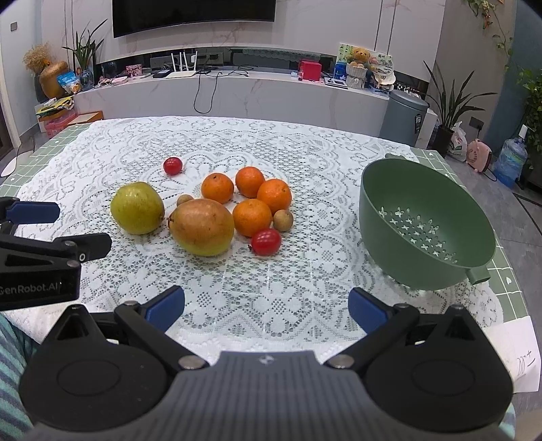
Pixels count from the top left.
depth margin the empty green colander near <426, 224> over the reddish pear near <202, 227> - 9.5 centimetres
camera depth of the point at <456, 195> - 29.9 centimetres
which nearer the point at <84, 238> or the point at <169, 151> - the point at <84, 238>
